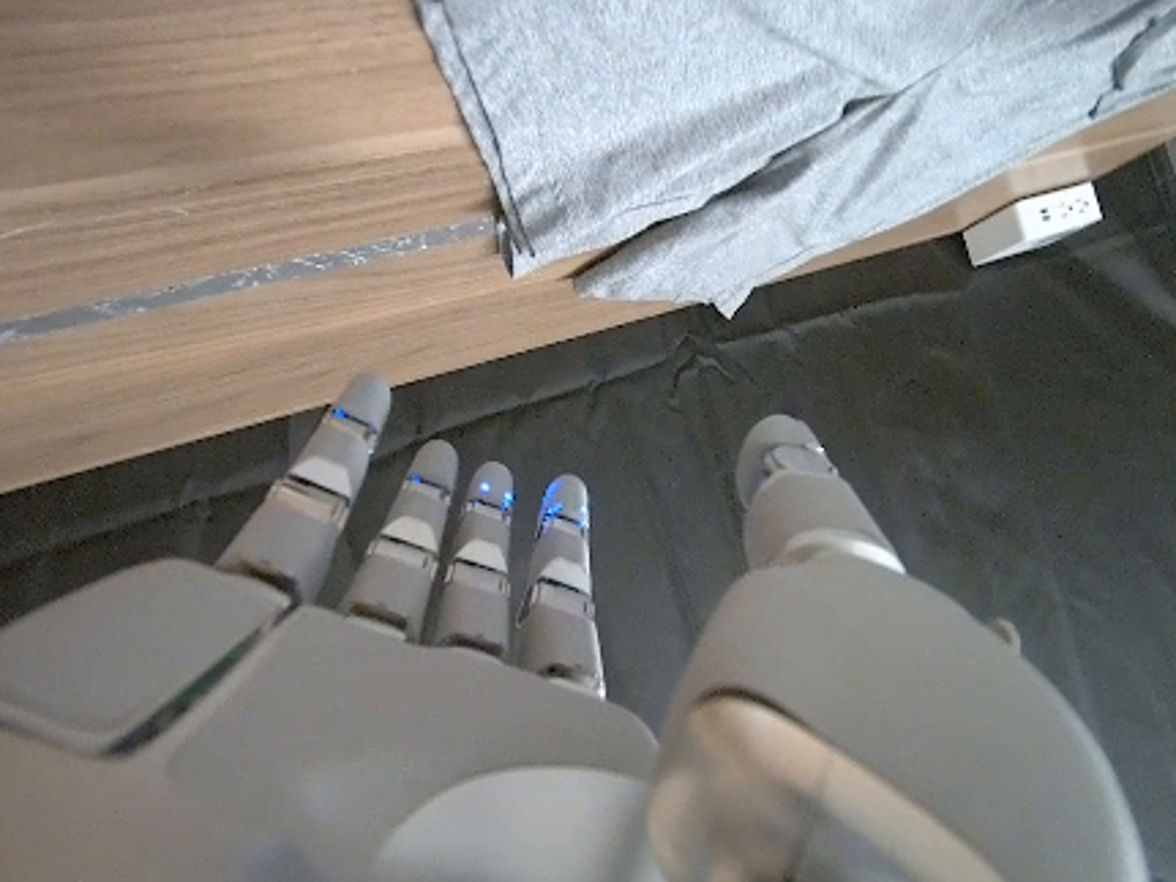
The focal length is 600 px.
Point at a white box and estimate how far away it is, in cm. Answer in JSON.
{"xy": [1043, 217], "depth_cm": 74.3}
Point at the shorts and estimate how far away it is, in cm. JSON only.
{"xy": [814, 102], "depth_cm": 29.8}
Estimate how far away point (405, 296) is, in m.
0.376
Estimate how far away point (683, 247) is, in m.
0.406
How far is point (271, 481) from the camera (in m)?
0.528
